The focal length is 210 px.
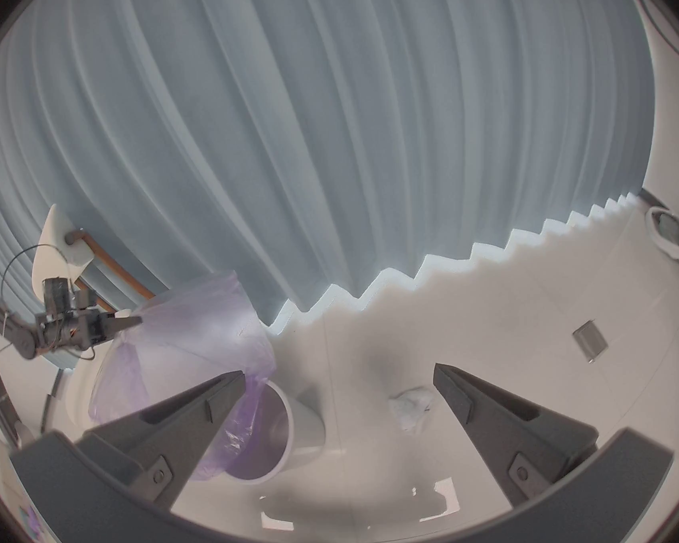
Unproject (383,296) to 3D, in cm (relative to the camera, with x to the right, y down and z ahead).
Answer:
(15.4, 8.7, 71.4)

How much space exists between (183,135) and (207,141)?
0.172 feet

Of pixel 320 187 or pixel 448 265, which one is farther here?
pixel 448 265

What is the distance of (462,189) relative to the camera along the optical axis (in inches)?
19.43

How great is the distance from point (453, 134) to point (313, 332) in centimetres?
72.6

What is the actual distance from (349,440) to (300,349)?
339 mm

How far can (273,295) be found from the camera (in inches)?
29.12

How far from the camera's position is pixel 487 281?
599 millimetres

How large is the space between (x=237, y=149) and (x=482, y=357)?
803 mm

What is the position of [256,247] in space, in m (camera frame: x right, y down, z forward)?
(-0.221, -0.064, 0.524)

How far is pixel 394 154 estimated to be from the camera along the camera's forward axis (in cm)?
41.9

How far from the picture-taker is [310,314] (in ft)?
2.539

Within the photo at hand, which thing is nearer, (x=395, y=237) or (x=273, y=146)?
(x=273, y=146)

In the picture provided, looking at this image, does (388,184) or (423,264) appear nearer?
(388,184)

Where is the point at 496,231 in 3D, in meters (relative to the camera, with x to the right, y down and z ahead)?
(0.540, -0.140, 0.597)

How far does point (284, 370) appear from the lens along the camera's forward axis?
25.72 inches

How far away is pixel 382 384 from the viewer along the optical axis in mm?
525

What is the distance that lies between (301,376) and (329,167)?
0.613m

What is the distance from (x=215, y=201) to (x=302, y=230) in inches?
10.27

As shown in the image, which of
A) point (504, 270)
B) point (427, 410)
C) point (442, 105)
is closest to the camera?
point (442, 105)

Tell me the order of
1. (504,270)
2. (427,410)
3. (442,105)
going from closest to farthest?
(442,105) → (427,410) → (504,270)

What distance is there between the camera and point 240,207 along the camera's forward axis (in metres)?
0.449

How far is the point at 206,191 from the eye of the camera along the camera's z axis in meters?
0.468
